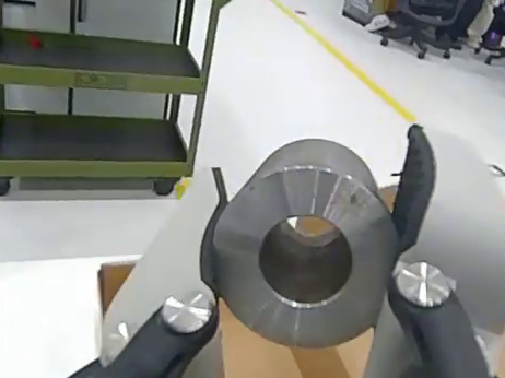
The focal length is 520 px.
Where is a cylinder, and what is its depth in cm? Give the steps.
Position in the image: (320, 295)
Opposite edges: (247, 326), (373, 179)
Apparent span = √((373 − 247)² + (326 − 179)²) = 194 px
Actual span ≈ 4.1 cm
Depth = focal length × actual span ÷ apparent span = 520 × 4.1 ÷ 194 = 11.0 cm
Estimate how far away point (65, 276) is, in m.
0.626
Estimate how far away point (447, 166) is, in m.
0.105
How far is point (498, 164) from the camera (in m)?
2.592
